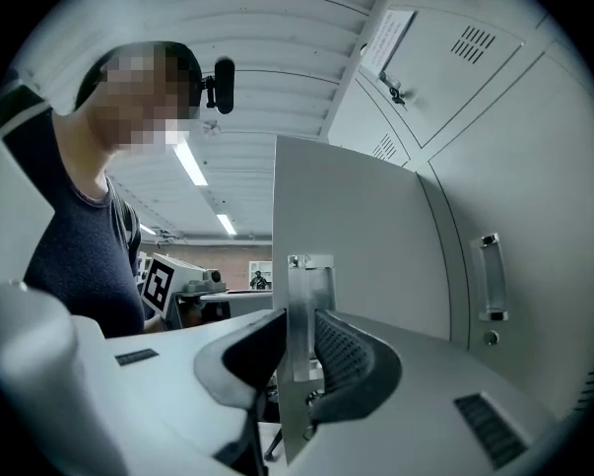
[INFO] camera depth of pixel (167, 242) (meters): 4.34
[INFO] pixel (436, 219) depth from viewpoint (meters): 0.18
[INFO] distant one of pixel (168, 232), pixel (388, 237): pixel (168, 232)
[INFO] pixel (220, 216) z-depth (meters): 2.96
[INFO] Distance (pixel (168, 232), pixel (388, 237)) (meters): 5.46
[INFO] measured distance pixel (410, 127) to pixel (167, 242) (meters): 6.33
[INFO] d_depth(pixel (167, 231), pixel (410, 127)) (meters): 3.51
